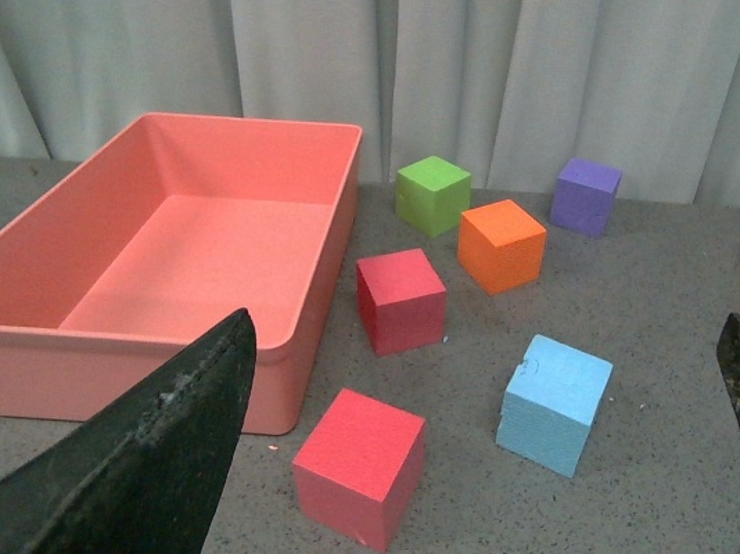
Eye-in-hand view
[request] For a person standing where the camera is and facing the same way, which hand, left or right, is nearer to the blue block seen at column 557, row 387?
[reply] right
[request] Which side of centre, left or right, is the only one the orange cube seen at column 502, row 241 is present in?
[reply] right
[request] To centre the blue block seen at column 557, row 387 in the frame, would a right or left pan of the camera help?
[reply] right
